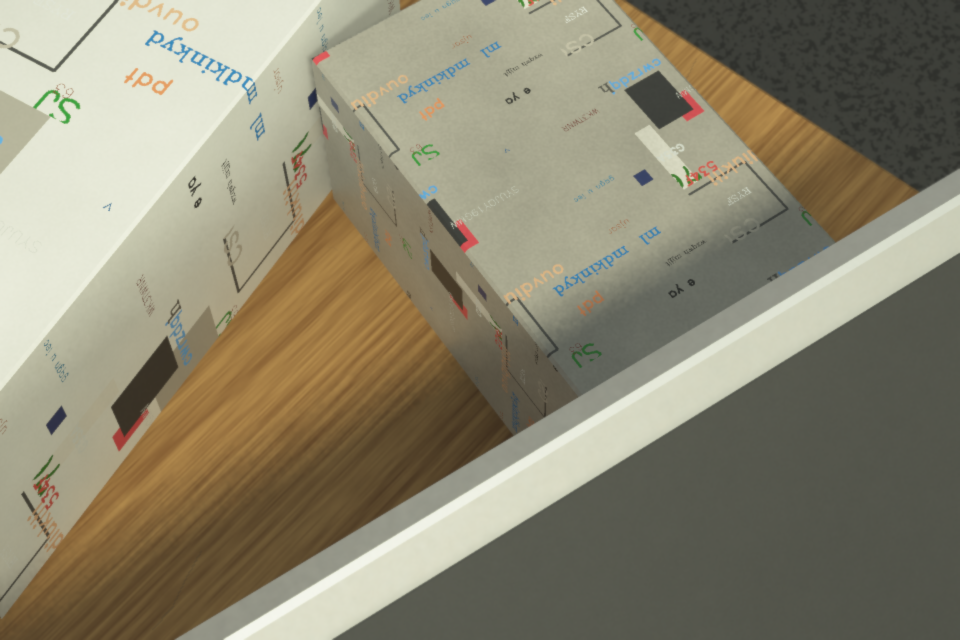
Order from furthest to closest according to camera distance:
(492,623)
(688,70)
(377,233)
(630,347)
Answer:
(688,70) → (377,233) → (630,347) → (492,623)

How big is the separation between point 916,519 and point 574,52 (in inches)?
6.85

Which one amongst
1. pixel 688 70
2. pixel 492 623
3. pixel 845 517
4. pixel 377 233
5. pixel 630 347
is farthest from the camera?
pixel 688 70

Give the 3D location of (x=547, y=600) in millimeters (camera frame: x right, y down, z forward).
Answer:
(10, 42, 264)

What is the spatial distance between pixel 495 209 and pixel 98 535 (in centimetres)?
13.0

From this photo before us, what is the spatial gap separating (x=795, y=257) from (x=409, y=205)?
92 millimetres

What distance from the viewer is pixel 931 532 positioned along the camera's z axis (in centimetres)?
29.7

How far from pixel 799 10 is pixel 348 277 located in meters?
0.94

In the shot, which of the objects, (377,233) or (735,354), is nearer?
(735,354)

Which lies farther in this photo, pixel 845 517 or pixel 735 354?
pixel 845 517

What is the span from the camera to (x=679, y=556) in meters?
0.27

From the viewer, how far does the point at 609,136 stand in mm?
417

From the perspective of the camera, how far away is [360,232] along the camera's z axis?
0.48 metres

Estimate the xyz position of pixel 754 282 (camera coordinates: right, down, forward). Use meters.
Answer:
(0.062, -0.008, 0.397)

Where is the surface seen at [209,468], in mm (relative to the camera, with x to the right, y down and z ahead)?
(-69, 38, 447)

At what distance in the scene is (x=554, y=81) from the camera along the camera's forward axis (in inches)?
16.72

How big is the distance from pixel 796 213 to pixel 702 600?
0.489 ft

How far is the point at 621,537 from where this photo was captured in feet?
0.87

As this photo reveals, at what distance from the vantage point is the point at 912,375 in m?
0.28

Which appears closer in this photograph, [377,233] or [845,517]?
[845,517]

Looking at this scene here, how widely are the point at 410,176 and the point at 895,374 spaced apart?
0.527 feet

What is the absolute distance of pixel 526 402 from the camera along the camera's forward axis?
422 millimetres

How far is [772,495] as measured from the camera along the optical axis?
0.28 meters
